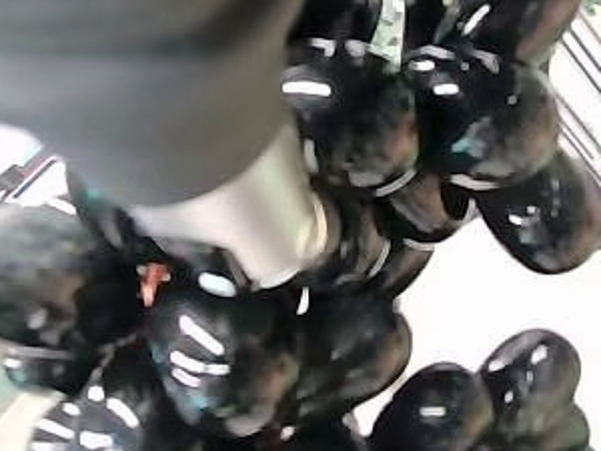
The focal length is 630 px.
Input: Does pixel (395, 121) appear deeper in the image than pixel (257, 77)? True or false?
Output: True.
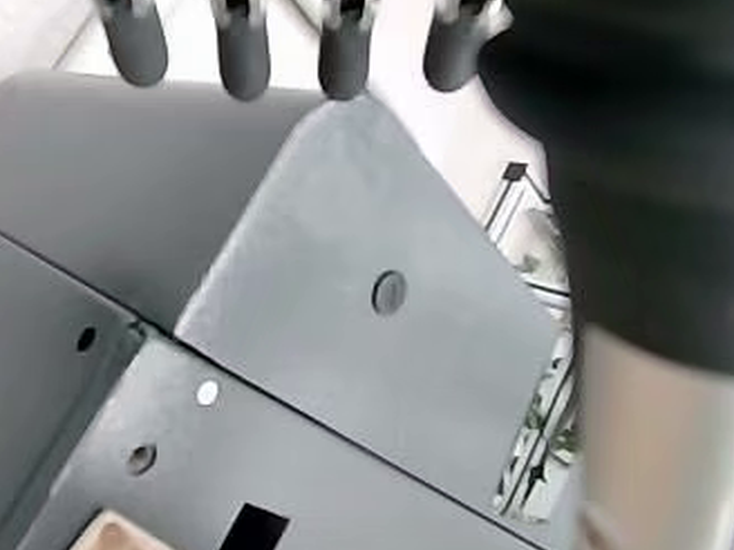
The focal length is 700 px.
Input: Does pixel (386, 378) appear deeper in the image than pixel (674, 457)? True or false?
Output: True.
